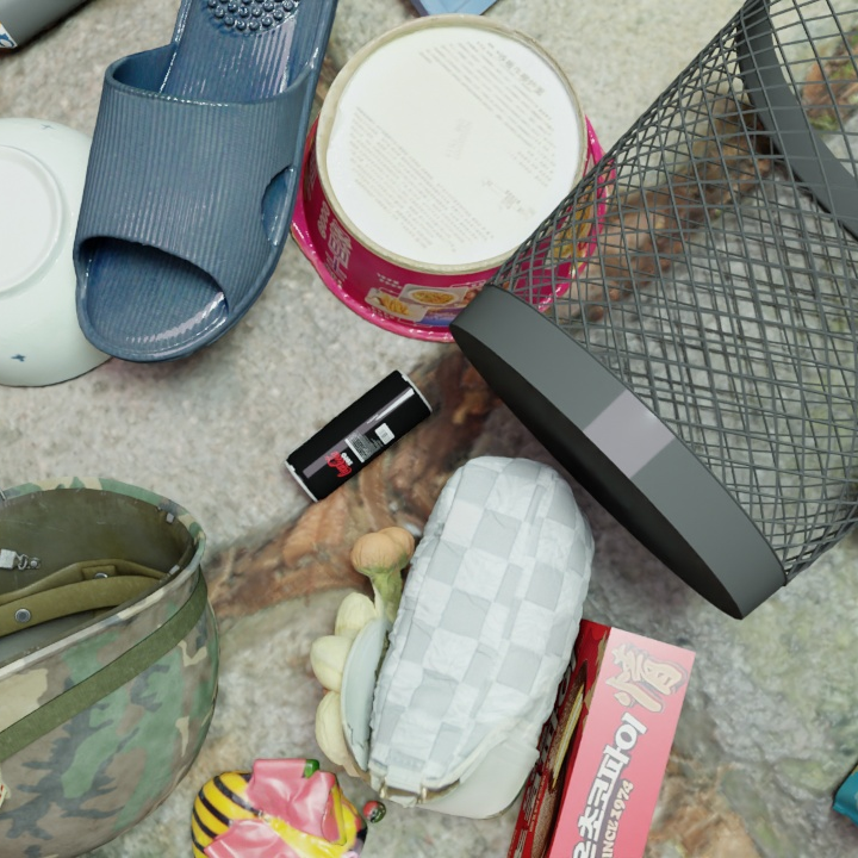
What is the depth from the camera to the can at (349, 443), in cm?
59.4
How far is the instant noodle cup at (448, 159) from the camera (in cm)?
58.6
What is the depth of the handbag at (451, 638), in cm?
54.1
